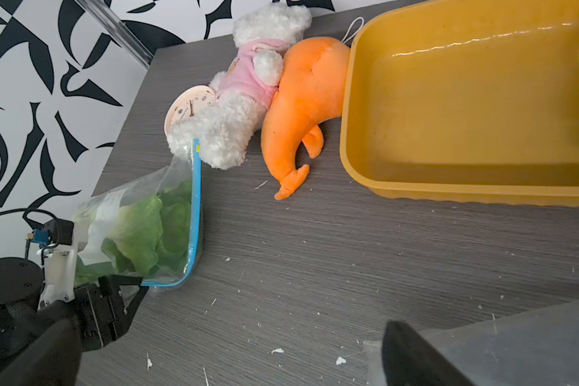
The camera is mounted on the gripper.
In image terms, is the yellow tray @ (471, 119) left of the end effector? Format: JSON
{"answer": false}
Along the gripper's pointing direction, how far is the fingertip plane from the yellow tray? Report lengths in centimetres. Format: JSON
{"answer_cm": 31.8}
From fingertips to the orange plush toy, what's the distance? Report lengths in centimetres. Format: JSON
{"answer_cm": 39.2}
